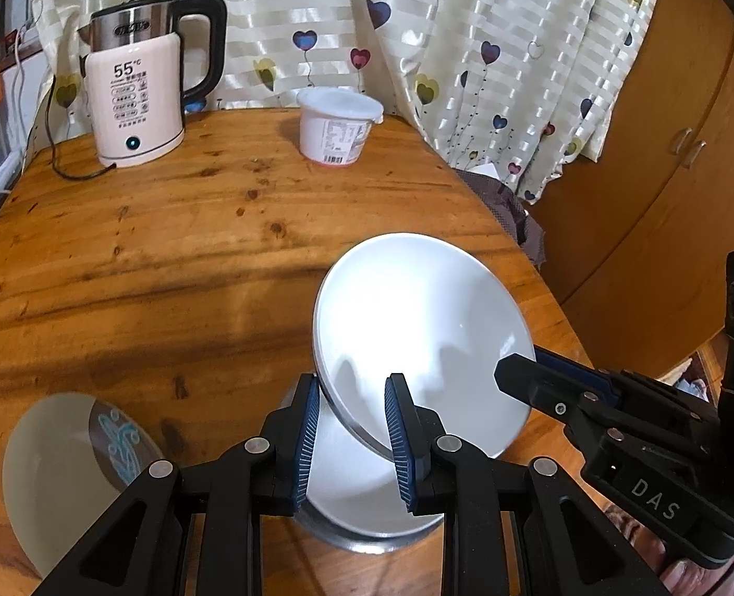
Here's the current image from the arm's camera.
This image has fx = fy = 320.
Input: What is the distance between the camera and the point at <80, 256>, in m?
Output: Close to 0.229 metres.
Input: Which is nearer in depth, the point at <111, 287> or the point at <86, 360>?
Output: the point at <86, 360>
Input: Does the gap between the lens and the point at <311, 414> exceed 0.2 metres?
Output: No.
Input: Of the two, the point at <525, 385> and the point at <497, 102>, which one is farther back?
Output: I'd go with the point at <497, 102>.
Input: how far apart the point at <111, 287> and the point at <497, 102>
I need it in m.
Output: approx 0.949 metres
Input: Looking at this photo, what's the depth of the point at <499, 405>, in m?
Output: I'd estimate 0.144 metres.
